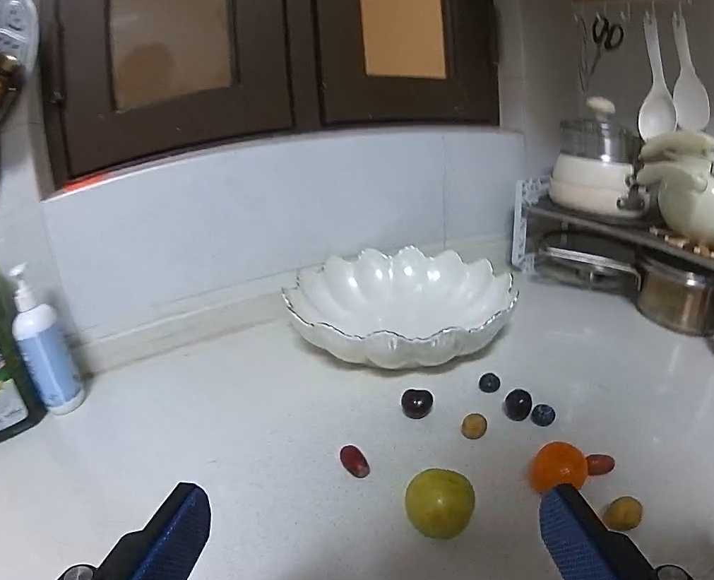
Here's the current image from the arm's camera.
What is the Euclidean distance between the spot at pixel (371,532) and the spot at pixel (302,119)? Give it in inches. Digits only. 22.6
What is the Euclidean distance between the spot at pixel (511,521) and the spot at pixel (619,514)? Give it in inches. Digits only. 3.3
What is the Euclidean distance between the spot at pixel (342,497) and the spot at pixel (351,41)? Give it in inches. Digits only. 25.3
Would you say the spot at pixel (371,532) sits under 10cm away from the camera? no
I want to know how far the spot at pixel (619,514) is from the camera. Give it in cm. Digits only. 23.9
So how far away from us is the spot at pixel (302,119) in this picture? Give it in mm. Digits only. 634
